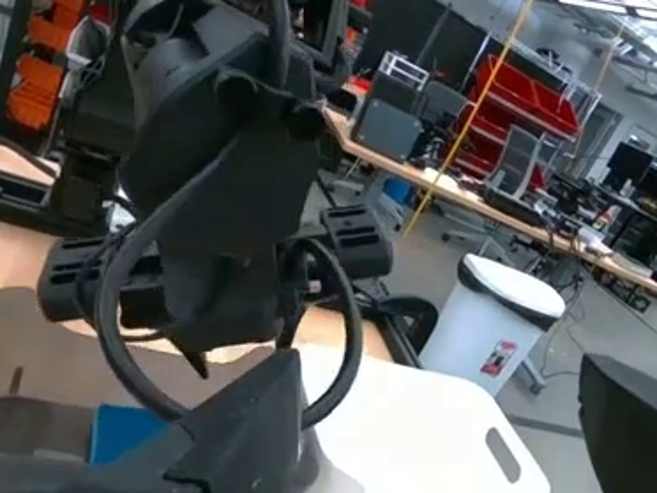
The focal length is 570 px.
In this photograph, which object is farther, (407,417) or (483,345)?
(483,345)

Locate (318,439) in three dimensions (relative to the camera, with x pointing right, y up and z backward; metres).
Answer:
(-0.005, -0.119, -0.348)

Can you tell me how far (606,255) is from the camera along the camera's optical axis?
8.795 feet

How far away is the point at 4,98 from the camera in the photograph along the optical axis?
245.9cm

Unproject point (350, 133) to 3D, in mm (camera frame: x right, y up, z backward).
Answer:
(98, 460, -2366)

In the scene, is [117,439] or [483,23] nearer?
[117,439]

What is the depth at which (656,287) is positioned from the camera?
2.675 metres

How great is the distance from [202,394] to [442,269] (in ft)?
11.169

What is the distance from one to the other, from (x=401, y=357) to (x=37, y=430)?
0.388m

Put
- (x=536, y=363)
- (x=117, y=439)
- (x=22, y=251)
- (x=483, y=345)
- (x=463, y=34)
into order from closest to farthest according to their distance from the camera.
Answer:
1. (x=117, y=439)
2. (x=22, y=251)
3. (x=483, y=345)
4. (x=536, y=363)
5. (x=463, y=34)

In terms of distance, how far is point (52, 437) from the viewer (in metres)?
0.378

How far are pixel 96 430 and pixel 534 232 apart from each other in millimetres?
2358

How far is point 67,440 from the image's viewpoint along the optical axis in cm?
38.0

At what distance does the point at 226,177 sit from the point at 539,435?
2612mm

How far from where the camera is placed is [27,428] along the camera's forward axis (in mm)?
377

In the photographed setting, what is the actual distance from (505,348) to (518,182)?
7.636 ft

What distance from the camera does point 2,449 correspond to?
356mm

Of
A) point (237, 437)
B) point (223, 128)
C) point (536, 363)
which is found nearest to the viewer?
point (237, 437)

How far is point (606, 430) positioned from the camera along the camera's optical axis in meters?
0.088

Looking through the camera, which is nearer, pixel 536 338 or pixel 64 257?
pixel 64 257

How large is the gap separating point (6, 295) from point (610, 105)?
5668mm

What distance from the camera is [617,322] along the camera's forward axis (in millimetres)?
4512

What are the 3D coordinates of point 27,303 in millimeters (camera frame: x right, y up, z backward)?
(-184, -36, -370)
